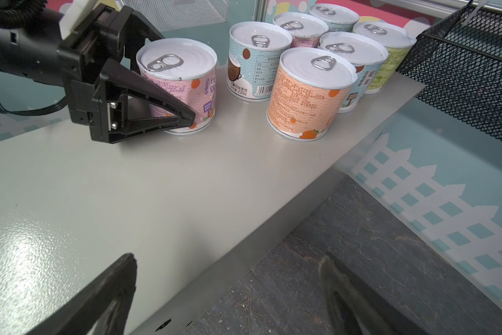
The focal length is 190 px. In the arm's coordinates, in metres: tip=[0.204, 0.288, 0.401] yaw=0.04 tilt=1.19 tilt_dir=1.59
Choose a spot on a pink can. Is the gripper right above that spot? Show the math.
Pink can: pixel (178, 81)
Going straight down, the gripper lands at: (212, 318)
Offset right in the picture ≈ -0.042 m
Offset up in the picture ≈ 0.130 m
Picture right, in the arm's axes = (cos(yaw), sin(yaw)) = (cos(0.04), sin(0.04)) = (0.999, 0.040)
Picture up, in the arm's axes = (-sin(yaw), cos(yaw)) = (-0.040, 0.999)
Move = offset right × picture right + offset up × picture up = -0.042 × (0.999, 0.040) + 0.130 × (-0.040, 0.999) = (-0.047, 0.128) m
Goal = tip + move = (0.204, 0.288) + (-0.047, 0.128) = (0.157, 0.416) m
Length of the move = √((-0.047)² + 0.128²) = 0.136 m
Lined up (within 0.02 m)? 0.136 ≥ 0.02, so no
